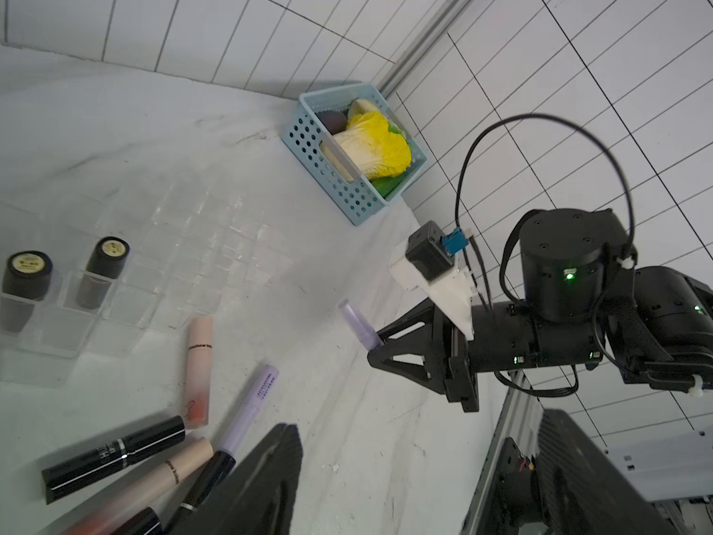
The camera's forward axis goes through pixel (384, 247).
Please provide the x, y, z coordinates, in cm, of the marble in a frame centered at the closed fingertips of the gripper and aligned with the camera (x right, y down, z forward). Answer: [-33.5, -16.2, 20.5]
Locate the lavender tube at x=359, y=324 relative to the gripper fingertips. Express the answer as x, y, z in cm on the camera axes x right, y down, z forward. Answer: [-4.1, 1.5, 21.2]
